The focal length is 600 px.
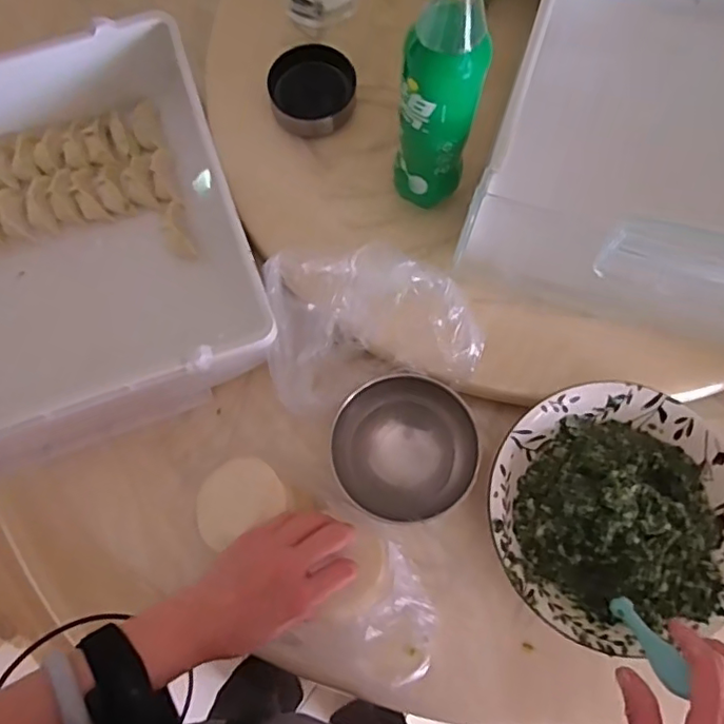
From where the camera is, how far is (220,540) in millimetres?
470

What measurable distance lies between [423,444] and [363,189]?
0.25m

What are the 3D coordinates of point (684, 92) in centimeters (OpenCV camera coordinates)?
(30.8, -25.7, 59.0)

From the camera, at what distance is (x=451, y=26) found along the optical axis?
0.40 meters

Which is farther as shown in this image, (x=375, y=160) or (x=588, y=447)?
(x=375, y=160)

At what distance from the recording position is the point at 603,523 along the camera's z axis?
473mm

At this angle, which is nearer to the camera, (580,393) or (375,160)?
(580,393)

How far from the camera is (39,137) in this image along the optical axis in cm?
61.8

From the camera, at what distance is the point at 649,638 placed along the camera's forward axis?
42.4 centimetres

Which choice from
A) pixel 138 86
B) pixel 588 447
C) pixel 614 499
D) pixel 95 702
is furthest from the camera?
pixel 138 86

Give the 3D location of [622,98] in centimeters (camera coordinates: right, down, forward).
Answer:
(25.4, -25.7, 60.1)

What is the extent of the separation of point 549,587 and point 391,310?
261 mm

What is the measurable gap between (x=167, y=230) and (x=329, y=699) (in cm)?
96.2

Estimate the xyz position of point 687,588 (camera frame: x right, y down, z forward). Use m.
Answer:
(0.255, 0.178, 0.474)

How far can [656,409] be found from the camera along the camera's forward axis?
513mm

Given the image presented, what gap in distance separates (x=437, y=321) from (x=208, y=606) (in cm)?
28.1

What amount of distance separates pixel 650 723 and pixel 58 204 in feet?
2.16

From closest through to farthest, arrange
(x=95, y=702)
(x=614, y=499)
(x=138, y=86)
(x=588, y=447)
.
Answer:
1. (x=95, y=702)
2. (x=614, y=499)
3. (x=588, y=447)
4. (x=138, y=86)

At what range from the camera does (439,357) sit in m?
0.52

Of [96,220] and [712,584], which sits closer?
[712,584]

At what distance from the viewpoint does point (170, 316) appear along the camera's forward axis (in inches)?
22.76

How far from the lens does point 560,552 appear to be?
0.48 meters

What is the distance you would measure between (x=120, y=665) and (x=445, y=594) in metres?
0.27
